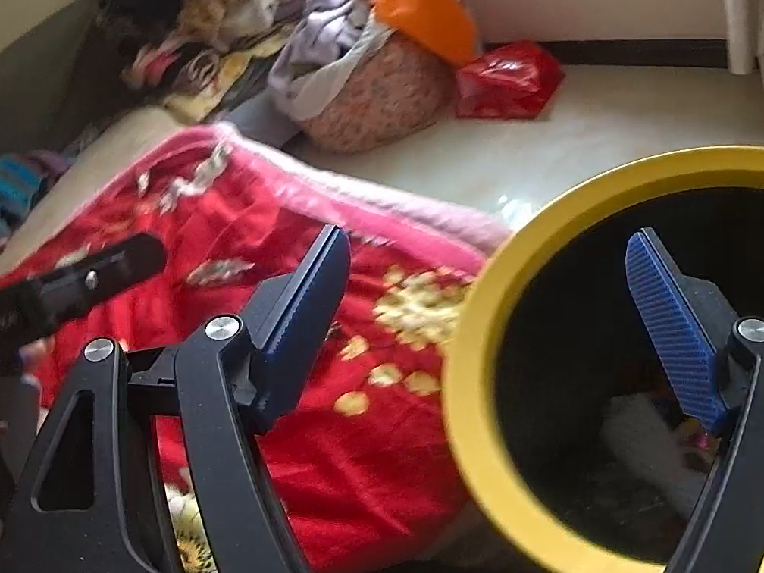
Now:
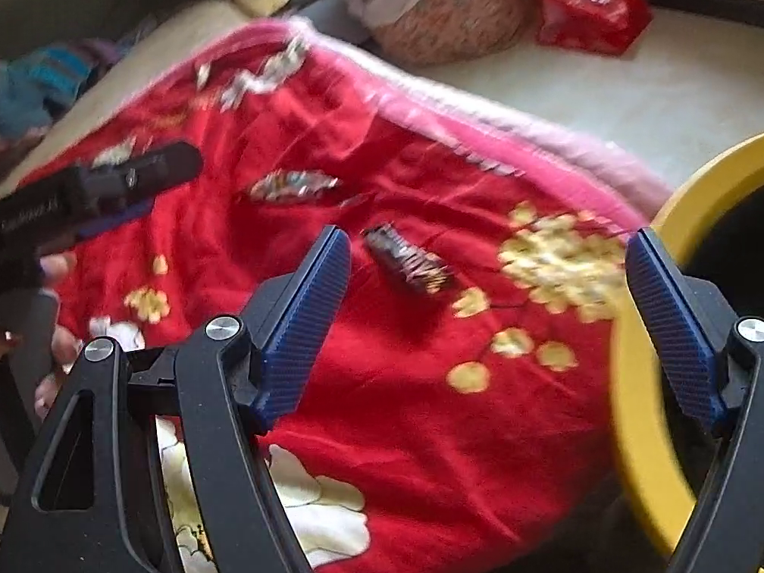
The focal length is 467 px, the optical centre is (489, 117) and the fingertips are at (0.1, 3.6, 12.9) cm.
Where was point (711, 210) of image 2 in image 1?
[546, 246]
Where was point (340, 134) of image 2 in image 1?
[255, 226]
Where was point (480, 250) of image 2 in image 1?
[360, 307]
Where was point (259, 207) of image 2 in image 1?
[195, 291]
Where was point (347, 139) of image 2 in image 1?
[260, 229]
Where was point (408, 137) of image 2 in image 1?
[307, 223]
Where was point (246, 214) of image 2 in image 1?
[186, 298]
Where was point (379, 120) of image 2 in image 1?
[284, 212]
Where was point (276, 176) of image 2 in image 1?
[206, 265]
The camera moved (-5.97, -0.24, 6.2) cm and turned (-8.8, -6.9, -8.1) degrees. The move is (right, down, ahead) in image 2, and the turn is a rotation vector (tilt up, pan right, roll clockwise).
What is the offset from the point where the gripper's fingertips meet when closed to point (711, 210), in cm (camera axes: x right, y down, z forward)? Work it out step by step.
In image 1: (546, 246)
Lens distortion: too large to triangulate
Depth by eye ≈ 21.2 cm
Right of the camera ≈ 11.1 cm
Down from the camera ≈ 4.6 cm
Offset = (right, down, depth) - fingertips = (11.1, 4.6, 21.2) - (0.1, 3.6, 12.9) = (11.0, 1.0, 8.3) cm
If I closed now, would that point be between the fingertips? no
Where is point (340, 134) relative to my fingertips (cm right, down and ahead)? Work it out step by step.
In image 1: (255, 226)
Lens distortion: too large to triangulate
Depth by eye ≈ 35.8 cm
Right of the camera ≈ -11.9 cm
Down from the camera ≈ 1.3 cm
Offset = (right, down, depth) - fingertips = (-11.9, 1.3, 35.8) - (0.1, 3.6, 12.9) = (-12.0, -2.3, 22.9) cm
If I closed now, would that point be between the fingertips? no
